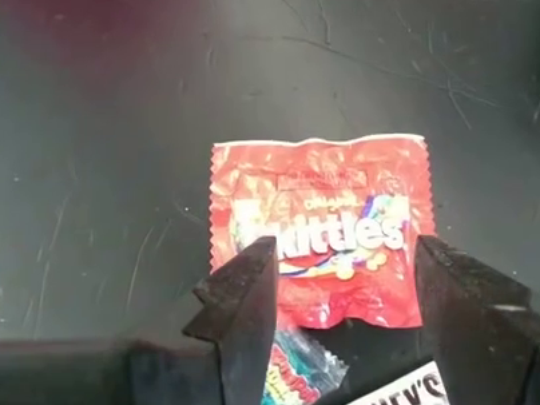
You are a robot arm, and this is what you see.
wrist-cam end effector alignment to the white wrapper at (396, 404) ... right: 2cm / down: 7cm
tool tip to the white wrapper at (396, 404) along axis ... 2cm
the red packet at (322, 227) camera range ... 16cm
